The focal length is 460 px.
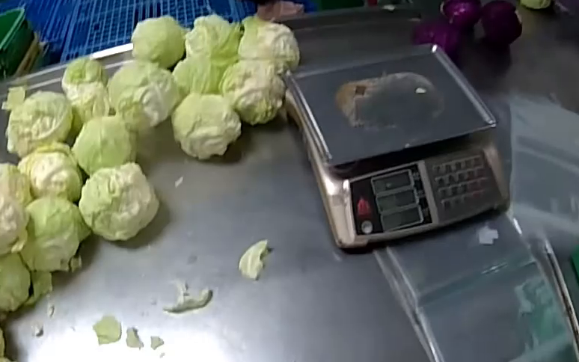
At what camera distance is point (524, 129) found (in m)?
0.923

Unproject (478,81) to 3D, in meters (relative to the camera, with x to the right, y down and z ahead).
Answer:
(0.480, -0.250, 1.065)

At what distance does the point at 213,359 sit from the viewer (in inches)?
25.93

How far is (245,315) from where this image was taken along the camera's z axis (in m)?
0.707

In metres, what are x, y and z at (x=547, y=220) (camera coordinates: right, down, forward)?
(0.508, 0.059, 0.794)

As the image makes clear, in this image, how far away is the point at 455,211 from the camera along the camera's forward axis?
770mm

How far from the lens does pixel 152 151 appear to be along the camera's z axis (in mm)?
1005

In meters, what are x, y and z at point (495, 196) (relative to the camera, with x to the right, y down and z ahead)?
(0.383, 0.018, 0.790)

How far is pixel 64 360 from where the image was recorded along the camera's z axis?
0.669 meters

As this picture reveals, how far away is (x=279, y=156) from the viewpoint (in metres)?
0.925

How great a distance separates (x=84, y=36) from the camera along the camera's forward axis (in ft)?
9.091

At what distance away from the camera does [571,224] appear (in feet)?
2.591
